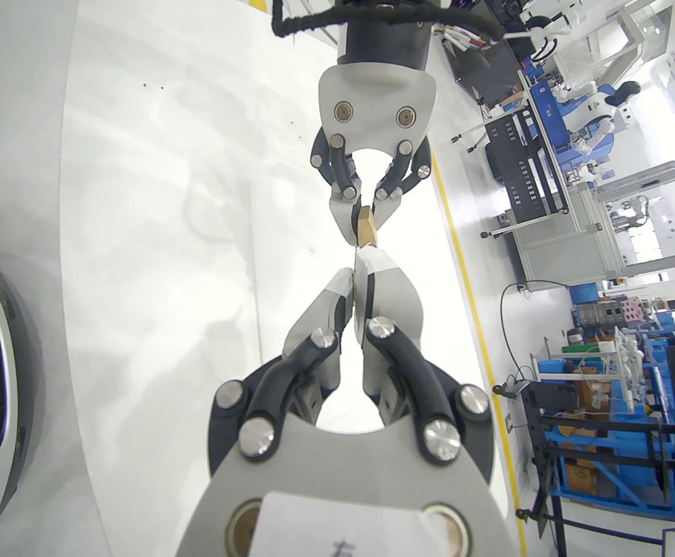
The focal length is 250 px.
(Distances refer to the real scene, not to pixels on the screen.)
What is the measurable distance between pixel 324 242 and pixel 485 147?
4.03 m

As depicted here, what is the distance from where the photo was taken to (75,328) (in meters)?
0.18

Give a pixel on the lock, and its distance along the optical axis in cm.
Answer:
(366,227), 18.1 cm

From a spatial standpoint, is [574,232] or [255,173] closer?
[255,173]

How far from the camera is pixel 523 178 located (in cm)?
242.0

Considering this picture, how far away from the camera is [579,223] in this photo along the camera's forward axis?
2459mm

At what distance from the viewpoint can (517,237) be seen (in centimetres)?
290.8

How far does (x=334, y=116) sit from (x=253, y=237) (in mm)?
170

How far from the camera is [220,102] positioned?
296 mm

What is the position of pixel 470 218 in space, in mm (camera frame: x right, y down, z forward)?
(1277, -467, 2502)

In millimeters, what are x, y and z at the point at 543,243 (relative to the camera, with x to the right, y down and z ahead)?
(2217, -241, 2717)

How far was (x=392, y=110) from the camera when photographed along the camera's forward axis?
0.15 meters

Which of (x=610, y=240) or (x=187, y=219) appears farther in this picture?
(x=610, y=240)

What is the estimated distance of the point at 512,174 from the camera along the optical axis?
2.48 meters

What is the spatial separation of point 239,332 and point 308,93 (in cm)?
37.3

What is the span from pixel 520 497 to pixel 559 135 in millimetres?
3067

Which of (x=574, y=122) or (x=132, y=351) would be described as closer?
(x=132, y=351)

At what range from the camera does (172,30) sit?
0.27 meters
